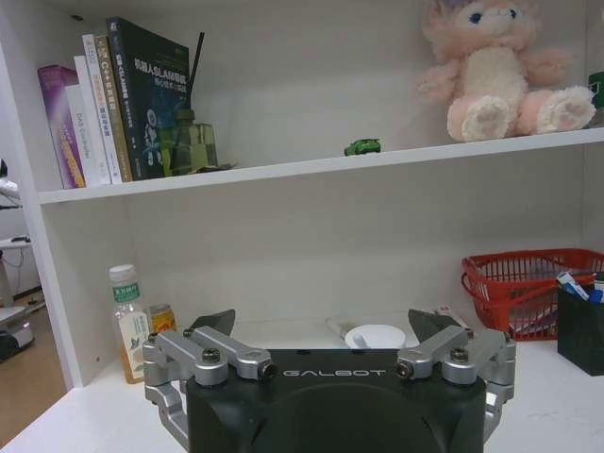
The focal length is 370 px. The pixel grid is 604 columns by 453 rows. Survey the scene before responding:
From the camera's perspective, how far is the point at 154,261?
2.802 feet

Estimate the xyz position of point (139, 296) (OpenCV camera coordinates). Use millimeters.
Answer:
(-289, 114, 650)

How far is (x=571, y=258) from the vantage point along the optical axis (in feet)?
2.43

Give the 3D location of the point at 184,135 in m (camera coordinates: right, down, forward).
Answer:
(-0.215, -0.174, 0.669)

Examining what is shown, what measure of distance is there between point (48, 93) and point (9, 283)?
13.105ft

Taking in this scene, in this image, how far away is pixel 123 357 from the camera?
64.1 cm

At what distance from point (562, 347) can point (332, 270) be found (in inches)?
16.89

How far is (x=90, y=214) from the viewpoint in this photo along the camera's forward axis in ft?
2.34

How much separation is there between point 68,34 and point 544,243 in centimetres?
102.5

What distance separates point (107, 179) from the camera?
63.2 cm

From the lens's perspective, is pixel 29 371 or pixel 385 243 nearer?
pixel 385 243

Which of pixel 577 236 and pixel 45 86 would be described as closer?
pixel 45 86

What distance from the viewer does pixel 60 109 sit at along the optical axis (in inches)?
24.54

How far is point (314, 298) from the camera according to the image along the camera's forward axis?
832mm

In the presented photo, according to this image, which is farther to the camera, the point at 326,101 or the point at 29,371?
the point at 29,371

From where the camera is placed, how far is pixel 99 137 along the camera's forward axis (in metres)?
0.62

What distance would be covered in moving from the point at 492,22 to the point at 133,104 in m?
0.59
